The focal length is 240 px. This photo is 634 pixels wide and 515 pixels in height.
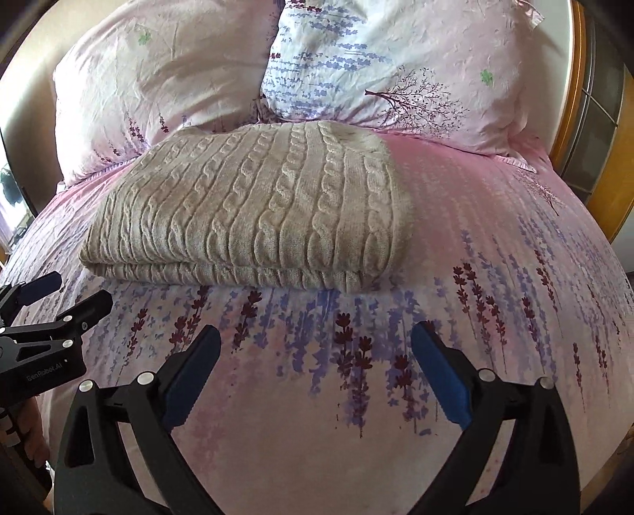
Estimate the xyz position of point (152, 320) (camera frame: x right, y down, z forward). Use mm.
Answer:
(-107, 41, 130)

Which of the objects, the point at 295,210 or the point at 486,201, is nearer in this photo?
the point at 295,210

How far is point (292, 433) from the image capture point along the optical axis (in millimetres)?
91

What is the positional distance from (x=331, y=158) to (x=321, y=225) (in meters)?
0.073

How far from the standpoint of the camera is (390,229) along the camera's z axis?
0.361ft

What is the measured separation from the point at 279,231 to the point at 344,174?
0.063 m

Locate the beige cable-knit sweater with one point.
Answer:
(253,206)

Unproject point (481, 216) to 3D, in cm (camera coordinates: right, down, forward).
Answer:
(16.0, -4.0, 19.5)

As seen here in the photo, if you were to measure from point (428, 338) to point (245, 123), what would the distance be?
0.356m

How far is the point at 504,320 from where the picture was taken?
4.90 inches

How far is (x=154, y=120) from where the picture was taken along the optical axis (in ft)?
0.862

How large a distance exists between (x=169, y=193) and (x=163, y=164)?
0.211ft

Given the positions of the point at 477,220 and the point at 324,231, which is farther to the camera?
the point at 477,220

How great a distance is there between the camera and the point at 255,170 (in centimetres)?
15.3

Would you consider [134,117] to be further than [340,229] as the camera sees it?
Yes

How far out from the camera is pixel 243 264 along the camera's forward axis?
12.3cm

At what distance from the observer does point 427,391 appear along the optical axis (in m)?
0.102

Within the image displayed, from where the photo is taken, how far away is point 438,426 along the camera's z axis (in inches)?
3.43
